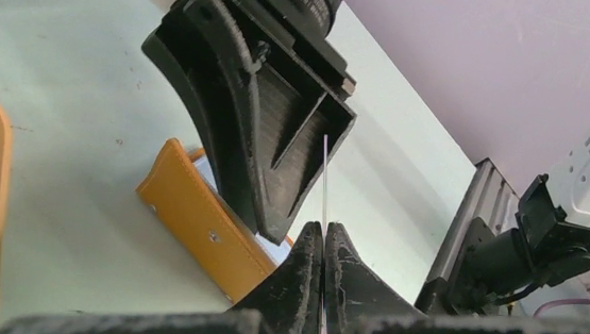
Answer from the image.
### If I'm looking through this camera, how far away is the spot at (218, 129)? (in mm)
About 252 mm.

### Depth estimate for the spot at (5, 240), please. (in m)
About 0.234 m from the camera.

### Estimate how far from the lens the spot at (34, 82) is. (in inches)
Approximately 11.6 in.

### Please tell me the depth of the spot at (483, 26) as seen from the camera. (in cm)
Estimated at 70.7 cm.

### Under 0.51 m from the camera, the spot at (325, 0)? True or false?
True.

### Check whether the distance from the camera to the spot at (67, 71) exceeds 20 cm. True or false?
True.

